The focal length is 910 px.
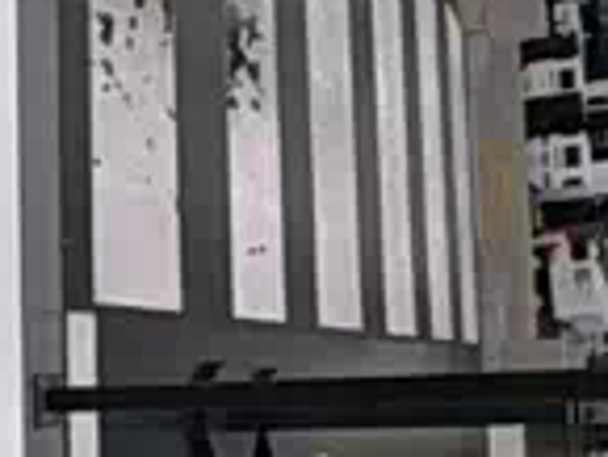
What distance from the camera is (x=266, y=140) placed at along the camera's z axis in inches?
116.59

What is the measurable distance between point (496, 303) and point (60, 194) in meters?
5.247

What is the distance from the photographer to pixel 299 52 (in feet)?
11.045

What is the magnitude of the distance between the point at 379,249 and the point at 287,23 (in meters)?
1.252

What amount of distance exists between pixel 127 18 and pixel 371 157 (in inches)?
82.55

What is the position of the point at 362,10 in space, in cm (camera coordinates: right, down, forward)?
(24.3, -96.3, 419.4)

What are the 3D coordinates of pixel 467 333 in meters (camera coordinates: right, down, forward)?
(1.035, 0.689, 6.002)

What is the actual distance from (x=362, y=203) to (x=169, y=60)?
5.624ft

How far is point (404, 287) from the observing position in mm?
4517

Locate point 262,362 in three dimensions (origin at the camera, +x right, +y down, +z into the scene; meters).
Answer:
(-0.135, 0.413, 2.769)

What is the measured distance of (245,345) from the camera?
2.665 metres

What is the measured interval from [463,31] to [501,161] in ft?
3.224

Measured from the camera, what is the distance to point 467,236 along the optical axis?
245.52 inches

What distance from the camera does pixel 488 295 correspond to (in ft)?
22.032

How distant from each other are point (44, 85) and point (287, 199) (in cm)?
136.8

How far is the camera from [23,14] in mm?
1790

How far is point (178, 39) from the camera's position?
2435mm

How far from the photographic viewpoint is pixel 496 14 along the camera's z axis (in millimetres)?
6990
